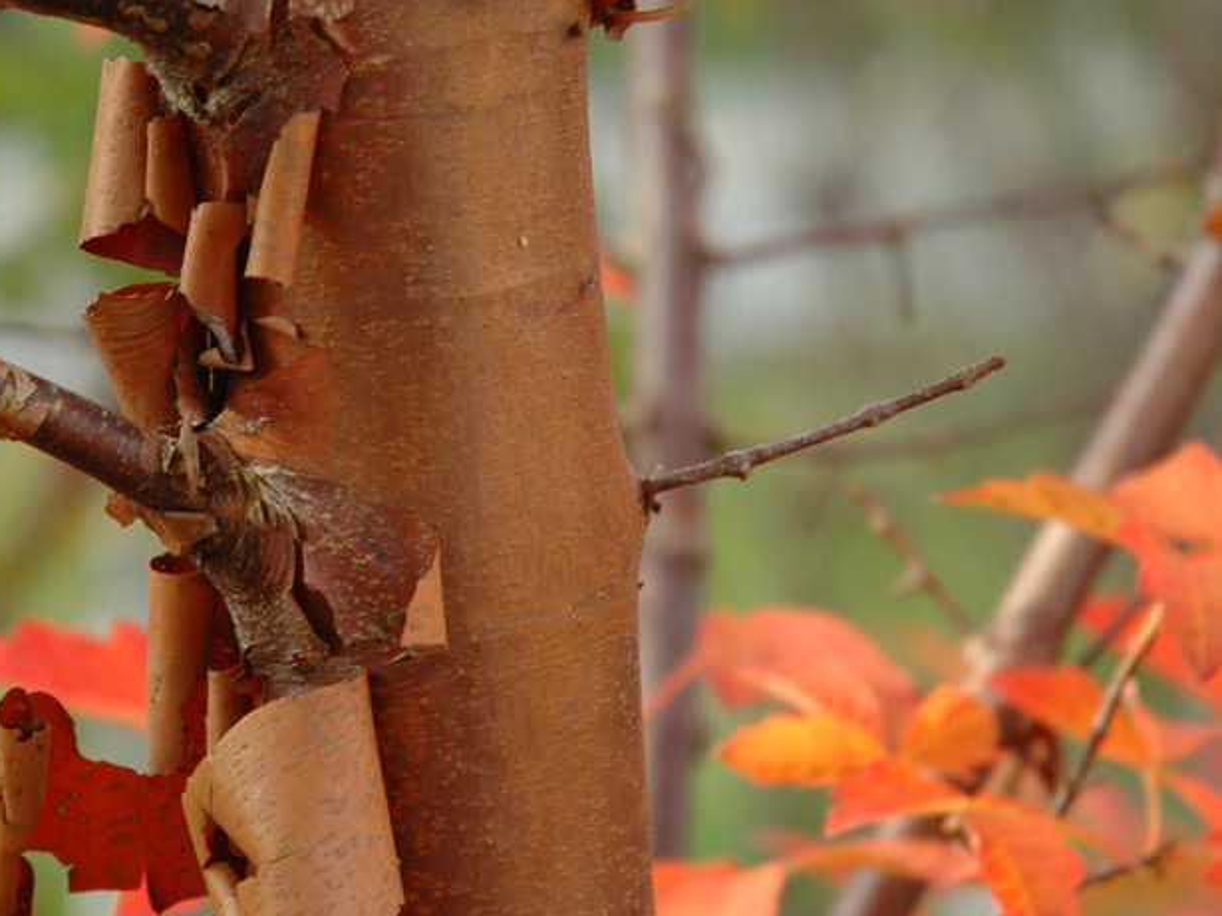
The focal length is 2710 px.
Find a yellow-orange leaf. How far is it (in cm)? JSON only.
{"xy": [1046, 501], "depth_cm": 67.9}
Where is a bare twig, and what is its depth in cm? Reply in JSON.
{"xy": [954, 215], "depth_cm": 91.0}
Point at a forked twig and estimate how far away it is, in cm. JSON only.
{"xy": [815, 438], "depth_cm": 55.2}
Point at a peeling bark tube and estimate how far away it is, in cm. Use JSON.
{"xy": [297, 845], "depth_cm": 51.9}
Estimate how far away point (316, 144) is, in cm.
52.8
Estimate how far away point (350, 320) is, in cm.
53.3
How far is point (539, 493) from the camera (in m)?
0.539
